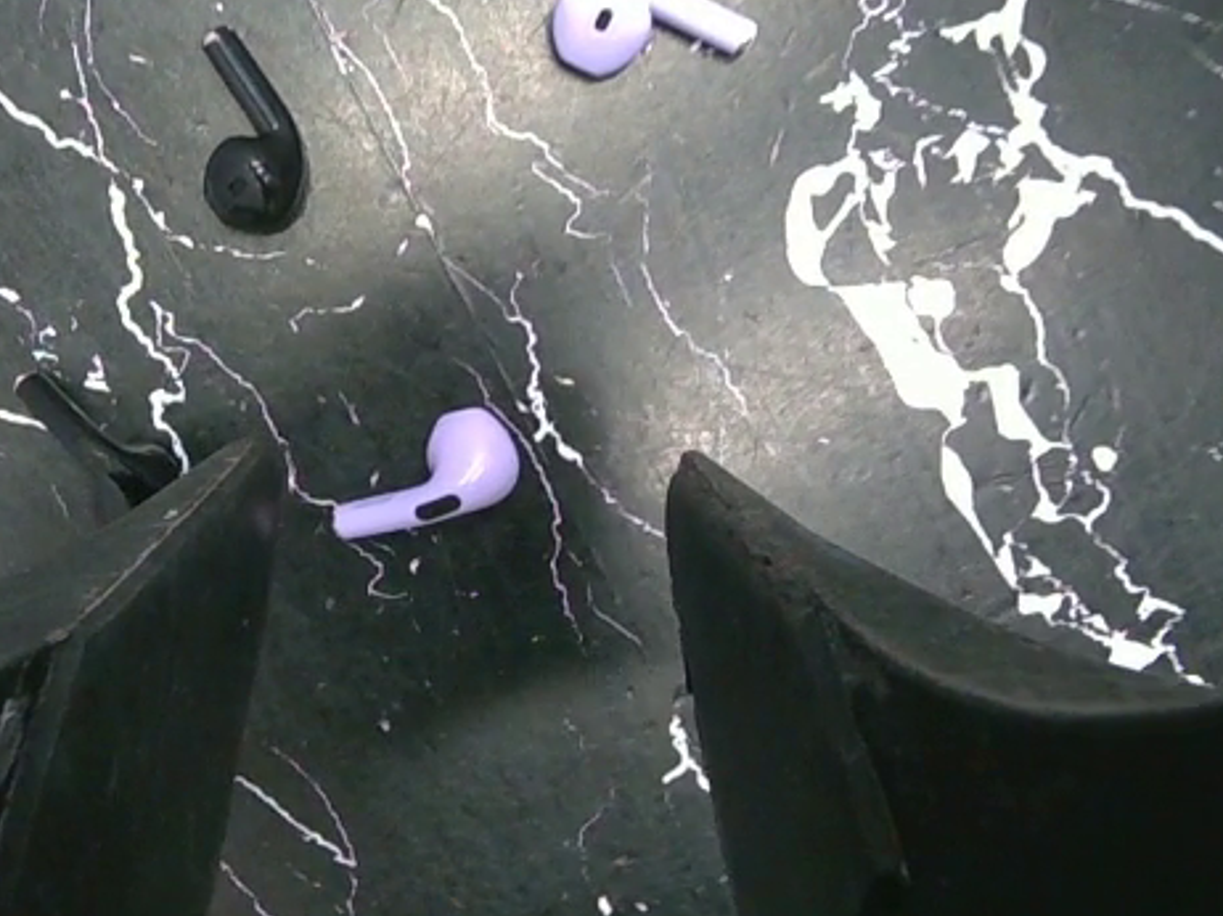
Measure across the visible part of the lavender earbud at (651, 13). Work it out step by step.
Actual size: about 2.8 cm
Edges: (551, 32), (715, 2)
Size in the image = sqrt((715 - 551)^2 + (32 - 2)^2) = 167 px
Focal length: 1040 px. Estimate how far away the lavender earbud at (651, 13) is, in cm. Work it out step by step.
Depth = focal length * actual size / size in the image = 1040 * 2.8 / 167 = 17.4 cm
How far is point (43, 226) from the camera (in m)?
0.172
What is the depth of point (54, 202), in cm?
17.2
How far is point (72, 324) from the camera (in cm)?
17.4
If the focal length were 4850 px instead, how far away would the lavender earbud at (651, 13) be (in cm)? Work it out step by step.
Depth = focal length * actual size / size in the image = 4850 * 2.8 / 167 = 81.3 cm
